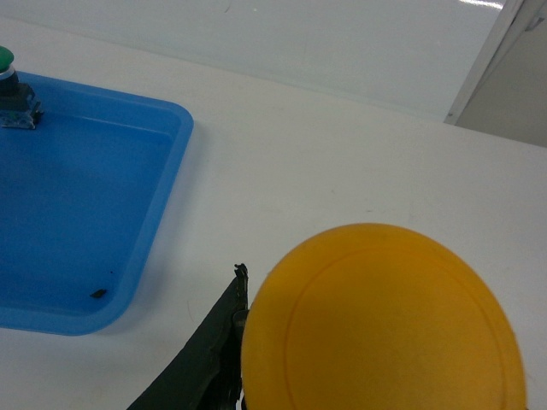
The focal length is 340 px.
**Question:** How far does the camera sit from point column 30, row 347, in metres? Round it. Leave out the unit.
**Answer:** 0.25

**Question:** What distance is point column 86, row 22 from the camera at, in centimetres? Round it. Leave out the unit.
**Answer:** 49

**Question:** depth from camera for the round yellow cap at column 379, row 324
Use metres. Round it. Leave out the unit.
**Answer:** 0.07

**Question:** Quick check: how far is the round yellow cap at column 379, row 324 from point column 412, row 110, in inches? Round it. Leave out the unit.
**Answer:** 21

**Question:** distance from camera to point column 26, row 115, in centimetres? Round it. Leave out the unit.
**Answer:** 34

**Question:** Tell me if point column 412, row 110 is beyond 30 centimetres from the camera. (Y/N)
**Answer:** Y

